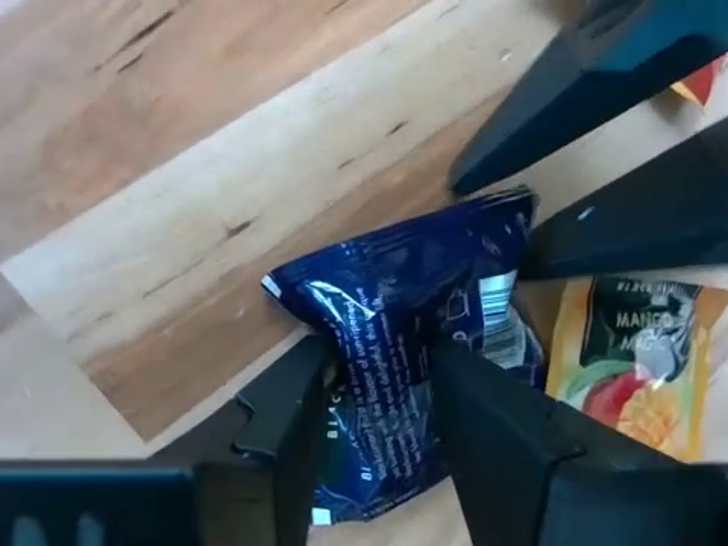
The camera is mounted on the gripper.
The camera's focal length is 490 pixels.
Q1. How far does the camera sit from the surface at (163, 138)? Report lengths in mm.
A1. About 96 mm from the camera.

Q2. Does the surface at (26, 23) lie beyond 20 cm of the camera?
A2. no

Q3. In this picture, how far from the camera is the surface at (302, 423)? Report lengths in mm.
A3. Somewhere near 73 mm.

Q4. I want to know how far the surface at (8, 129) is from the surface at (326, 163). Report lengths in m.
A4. approx 0.061 m

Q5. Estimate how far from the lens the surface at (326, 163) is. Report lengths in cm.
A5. The camera is 11.0 cm from the surface at (326, 163).

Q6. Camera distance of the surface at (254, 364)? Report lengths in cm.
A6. It's roughly 10.6 cm from the lens.

